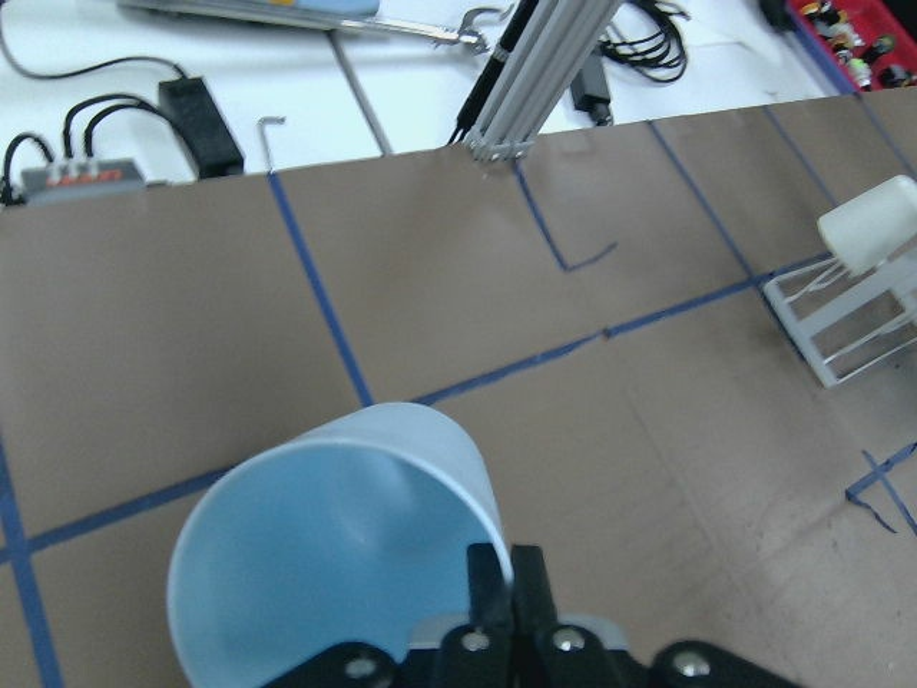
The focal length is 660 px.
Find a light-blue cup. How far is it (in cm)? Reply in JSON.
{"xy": [330, 541], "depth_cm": 20.5}
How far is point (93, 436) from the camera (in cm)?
43.7
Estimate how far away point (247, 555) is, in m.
0.180
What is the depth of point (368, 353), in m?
0.540
